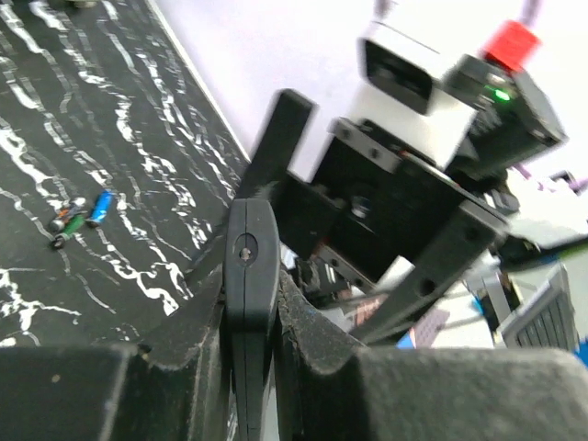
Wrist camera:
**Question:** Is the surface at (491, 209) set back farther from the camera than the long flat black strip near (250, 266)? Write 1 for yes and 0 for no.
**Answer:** 1

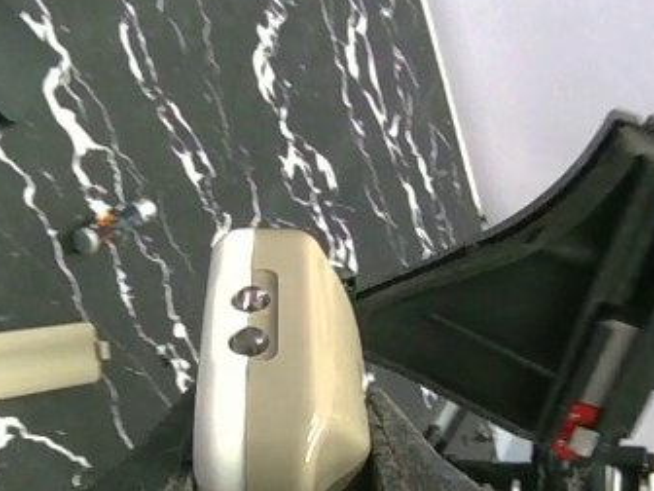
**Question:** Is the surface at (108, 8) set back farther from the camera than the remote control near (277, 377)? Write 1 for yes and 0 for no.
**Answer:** 1

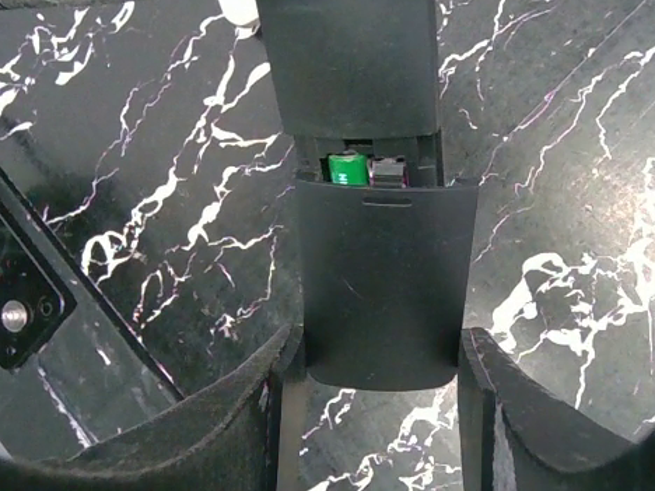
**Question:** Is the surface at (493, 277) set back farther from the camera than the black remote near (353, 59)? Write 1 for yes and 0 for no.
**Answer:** 1

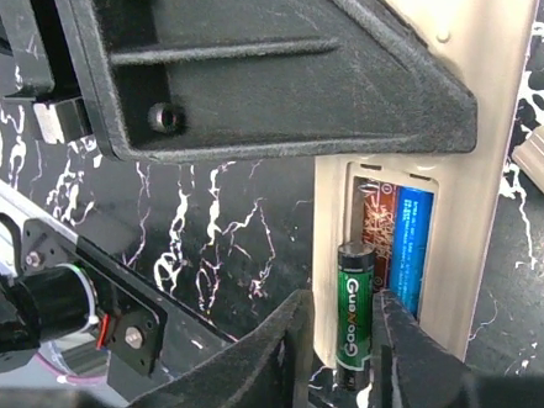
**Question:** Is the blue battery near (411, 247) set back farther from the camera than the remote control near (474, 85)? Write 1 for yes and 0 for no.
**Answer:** 1

